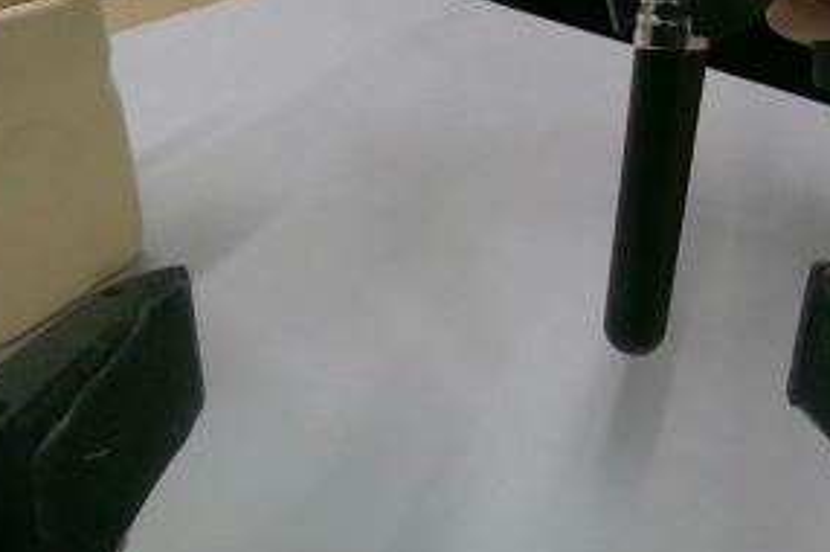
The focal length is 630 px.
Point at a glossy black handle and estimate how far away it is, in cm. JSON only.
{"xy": [668, 71], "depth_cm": 14.1}
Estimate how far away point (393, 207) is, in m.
0.305
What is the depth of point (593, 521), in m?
0.195
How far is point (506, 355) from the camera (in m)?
0.243
